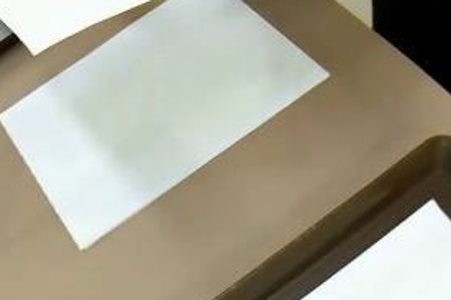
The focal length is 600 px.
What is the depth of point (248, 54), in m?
0.596
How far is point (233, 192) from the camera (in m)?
0.538
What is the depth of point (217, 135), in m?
0.566
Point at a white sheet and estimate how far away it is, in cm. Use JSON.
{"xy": [115, 130], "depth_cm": 60.1}
